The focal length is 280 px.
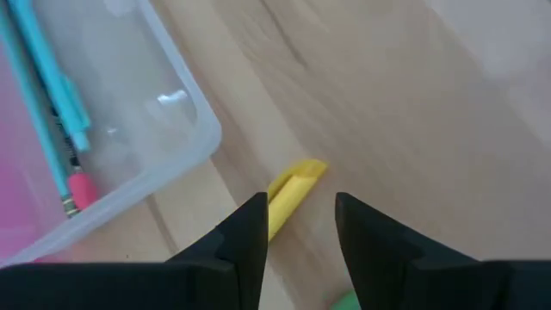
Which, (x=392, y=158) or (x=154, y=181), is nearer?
(x=392, y=158)

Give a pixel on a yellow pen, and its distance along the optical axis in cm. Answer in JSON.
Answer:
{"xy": [292, 194], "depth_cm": 13.6}

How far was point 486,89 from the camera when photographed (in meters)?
0.133

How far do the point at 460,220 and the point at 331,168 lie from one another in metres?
0.064

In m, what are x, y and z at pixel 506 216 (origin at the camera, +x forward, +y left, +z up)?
(0.125, -0.104, -0.027)

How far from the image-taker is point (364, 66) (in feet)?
0.475

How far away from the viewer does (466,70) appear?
0.135 metres

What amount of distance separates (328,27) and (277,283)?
0.452 ft

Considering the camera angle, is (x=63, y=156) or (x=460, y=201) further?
(x=63, y=156)

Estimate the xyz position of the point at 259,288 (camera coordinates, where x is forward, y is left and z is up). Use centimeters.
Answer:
(8.8, 0.6, -4.2)

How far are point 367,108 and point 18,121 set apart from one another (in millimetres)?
215

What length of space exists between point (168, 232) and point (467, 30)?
188mm

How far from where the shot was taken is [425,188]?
133 mm

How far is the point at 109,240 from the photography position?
0.161 meters

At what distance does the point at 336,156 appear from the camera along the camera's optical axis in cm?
14.3

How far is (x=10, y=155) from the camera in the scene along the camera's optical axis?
0.549ft

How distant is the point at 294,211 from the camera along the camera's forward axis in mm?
143
